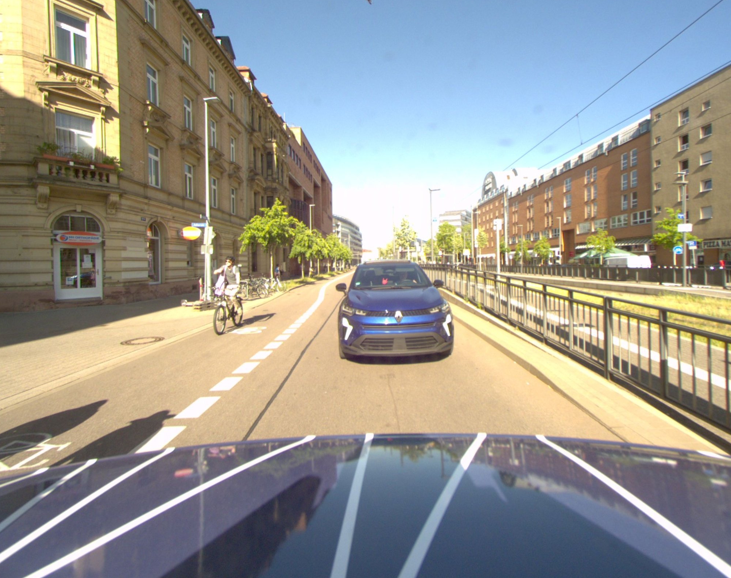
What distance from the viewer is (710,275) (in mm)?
13357

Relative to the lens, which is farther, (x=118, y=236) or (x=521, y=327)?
(x=118, y=236)

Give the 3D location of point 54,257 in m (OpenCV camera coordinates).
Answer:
(-11.58, -1.19, 12.56)

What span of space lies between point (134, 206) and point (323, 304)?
30.4ft

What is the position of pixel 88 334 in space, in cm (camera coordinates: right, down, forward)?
(-728, 117, 895)

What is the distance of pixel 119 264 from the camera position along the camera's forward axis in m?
13.7

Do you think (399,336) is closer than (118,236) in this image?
Yes

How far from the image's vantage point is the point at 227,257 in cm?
2331

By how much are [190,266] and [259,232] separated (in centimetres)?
475

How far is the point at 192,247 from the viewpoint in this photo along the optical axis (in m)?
19.4

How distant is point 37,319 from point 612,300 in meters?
20.6

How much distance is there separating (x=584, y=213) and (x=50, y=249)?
6311 centimetres

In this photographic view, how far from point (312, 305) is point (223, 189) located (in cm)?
1355

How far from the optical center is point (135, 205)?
14.4 metres

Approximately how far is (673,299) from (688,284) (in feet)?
10.7

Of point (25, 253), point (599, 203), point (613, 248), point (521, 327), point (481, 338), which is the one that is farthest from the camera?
point (599, 203)

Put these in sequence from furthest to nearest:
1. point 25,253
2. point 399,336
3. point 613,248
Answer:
point 613,248 > point 25,253 > point 399,336

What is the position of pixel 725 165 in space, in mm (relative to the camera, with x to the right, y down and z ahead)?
(34277, -11701, 30317)

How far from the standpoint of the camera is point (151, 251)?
17.1 metres

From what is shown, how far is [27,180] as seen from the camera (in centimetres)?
1161

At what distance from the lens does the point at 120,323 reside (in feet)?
34.4

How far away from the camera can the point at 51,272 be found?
40.6 ft

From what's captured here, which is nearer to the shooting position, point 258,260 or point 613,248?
point 258,260
